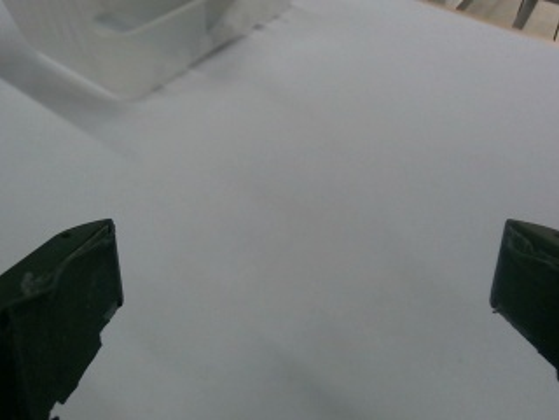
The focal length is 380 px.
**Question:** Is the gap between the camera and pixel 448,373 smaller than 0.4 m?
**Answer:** Yes

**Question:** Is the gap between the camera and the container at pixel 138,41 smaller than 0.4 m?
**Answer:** Yes

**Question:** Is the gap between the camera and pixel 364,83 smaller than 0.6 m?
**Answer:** Yes

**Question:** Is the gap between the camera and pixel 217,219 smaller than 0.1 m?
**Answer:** No

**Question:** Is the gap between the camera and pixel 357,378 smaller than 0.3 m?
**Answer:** Yes

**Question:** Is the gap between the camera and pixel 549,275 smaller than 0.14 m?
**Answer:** Yes

